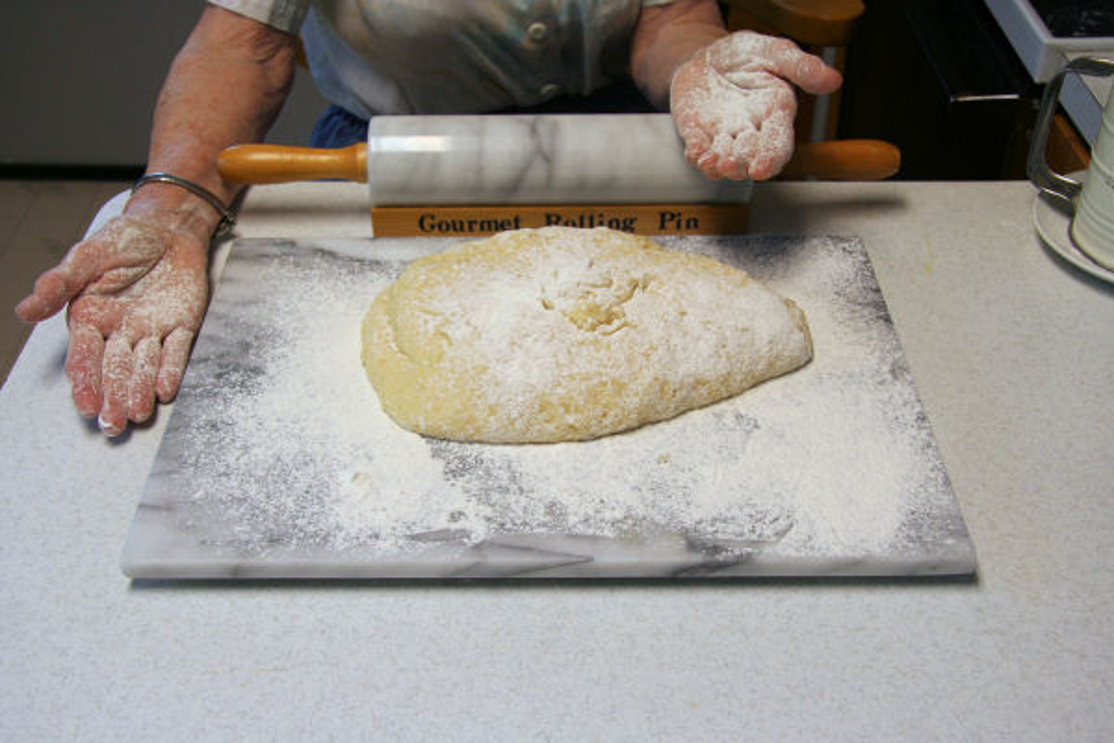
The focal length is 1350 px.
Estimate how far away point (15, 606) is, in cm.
71.6
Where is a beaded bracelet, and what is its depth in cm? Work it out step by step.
Location: (195, 192)
Edges: (147, 173), (234, 218)
Size in the image = sqrt((234 - 147)^2 + (218 - 173)^2) = 98 px
Real size ≈ 6.7 cm
Depth = focal length * real size / size in the image = 1350 * 6.7 / 98 = 92.3 cm
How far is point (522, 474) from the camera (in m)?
0.750
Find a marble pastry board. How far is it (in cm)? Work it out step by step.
Location: (552, 504)
Edges: (166, 437), (938, 459)
Size in the image = sqrt((938 - 166)^2 + (459 - 437)^2) = 772 px
Real size ≈ 42.9 cm
Depth = focal length * real size / size in the image = 1350 * 42.9 / 772 = 75.0 cm
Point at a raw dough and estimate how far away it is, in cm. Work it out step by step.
Location: (570, 335)
Edges: (366, 346), (804, 324)
Size in the image = sqrt((804 - 366)^2 + (346 - 324)^2) = 439 px
Real size ≈ 25.4 cm
Depth = focal length * real size / size in the image = 1350 * 25.4 / 439 = 78.1 cm
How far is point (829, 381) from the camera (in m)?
0.798
